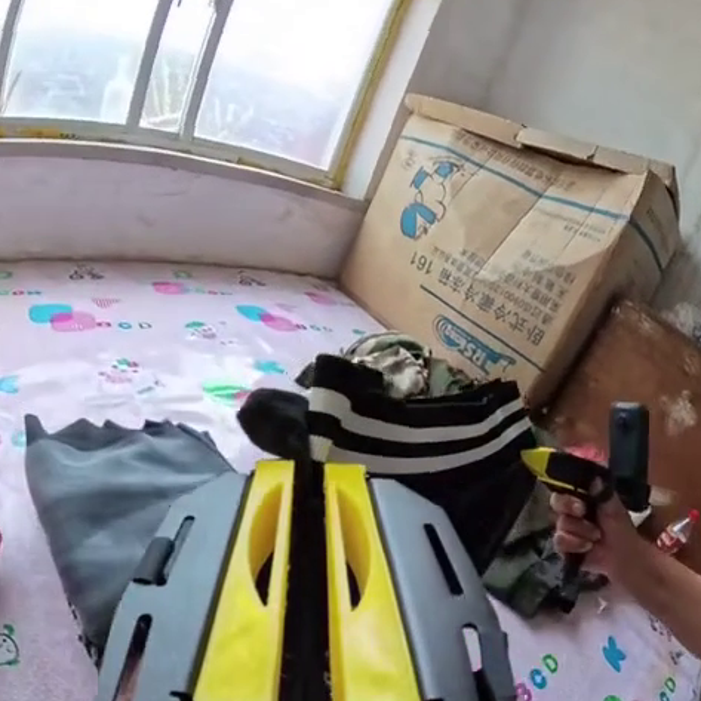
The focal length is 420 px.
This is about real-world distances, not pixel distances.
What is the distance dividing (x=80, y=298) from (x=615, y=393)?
1.674 metres

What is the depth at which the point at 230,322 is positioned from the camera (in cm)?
127.5

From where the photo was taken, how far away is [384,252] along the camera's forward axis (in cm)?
179.0

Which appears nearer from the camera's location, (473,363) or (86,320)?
(86,320)

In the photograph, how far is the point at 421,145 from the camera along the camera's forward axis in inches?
66.19

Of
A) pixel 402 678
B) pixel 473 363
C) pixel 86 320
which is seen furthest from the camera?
pixel 473 363

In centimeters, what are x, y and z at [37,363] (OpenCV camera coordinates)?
(-68.1, -1.1, 76.6)

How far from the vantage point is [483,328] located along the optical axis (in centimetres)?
144.4

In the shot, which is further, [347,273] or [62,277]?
[347,273]

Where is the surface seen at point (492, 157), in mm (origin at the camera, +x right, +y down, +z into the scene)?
(529, -734, 1483)

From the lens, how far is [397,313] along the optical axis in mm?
1725

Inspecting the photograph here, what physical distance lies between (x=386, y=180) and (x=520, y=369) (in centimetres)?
98.8

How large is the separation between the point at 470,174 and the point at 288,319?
877mm

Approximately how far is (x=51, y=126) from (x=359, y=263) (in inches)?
53.31

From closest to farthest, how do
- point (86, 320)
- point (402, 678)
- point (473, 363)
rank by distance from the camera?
point (402, 678)
point (86, 320)
point (473, 363)

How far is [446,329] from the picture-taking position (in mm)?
1547

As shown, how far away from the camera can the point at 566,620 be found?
741mm

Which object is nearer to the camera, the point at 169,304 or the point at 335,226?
the point at 169,304

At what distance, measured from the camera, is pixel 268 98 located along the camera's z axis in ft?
5.439

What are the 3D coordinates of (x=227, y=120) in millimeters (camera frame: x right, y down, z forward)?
(-465, -978, 1602)

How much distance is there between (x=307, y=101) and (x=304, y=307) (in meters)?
0.973

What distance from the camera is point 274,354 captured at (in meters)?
1.189

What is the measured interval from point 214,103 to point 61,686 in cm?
187.4
